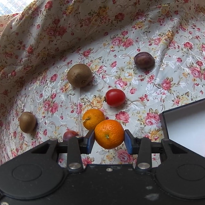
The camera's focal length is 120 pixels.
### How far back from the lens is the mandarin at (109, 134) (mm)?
122 mm

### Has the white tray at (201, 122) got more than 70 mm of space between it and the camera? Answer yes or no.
yes

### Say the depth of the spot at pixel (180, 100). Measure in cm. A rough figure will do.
19 cm

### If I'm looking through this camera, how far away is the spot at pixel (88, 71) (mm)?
235 mm

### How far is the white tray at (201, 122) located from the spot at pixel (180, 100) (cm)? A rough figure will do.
6 cm

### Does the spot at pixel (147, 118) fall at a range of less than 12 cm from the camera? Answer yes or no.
no

